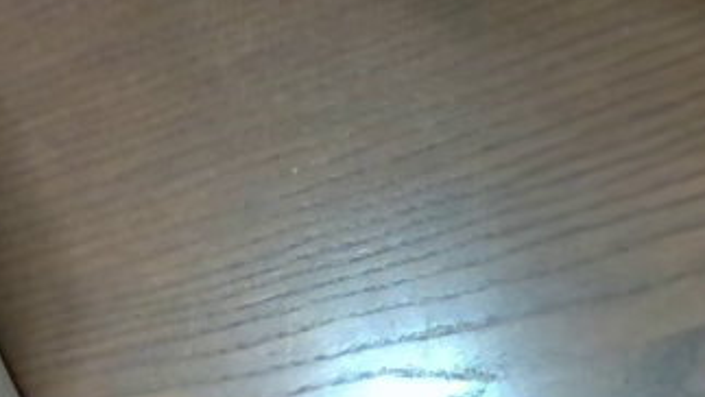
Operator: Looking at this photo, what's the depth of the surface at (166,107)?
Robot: 22.7 cm
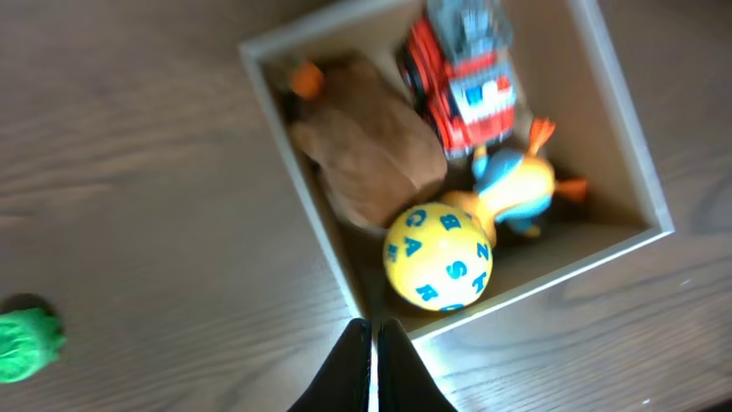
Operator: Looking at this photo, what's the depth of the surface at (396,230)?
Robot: 21.8 cm
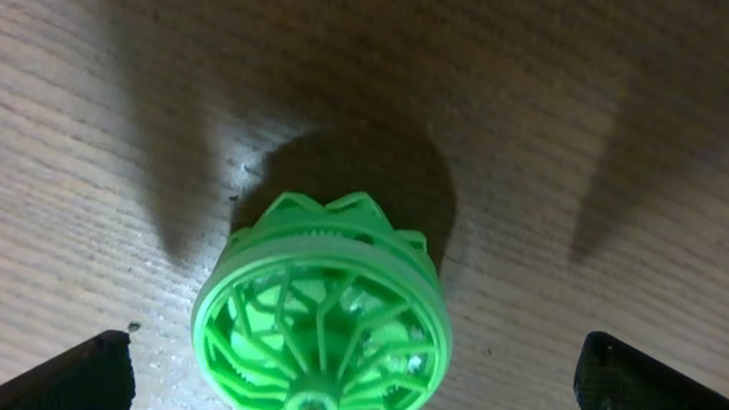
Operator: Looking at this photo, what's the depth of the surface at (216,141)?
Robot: 9.5 cm
